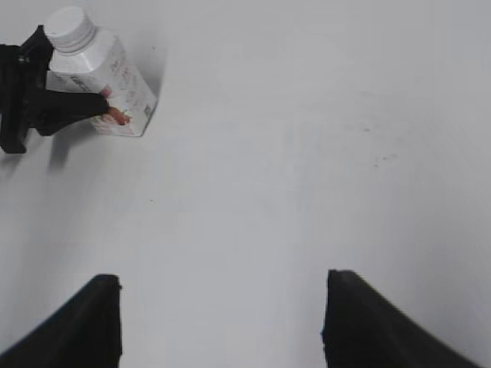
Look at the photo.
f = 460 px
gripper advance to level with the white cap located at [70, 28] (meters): 0.33
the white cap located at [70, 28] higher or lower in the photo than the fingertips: higher
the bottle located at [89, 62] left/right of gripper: left
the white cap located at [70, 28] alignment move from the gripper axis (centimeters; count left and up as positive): [+12, +5]
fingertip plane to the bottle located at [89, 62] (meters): 0.35
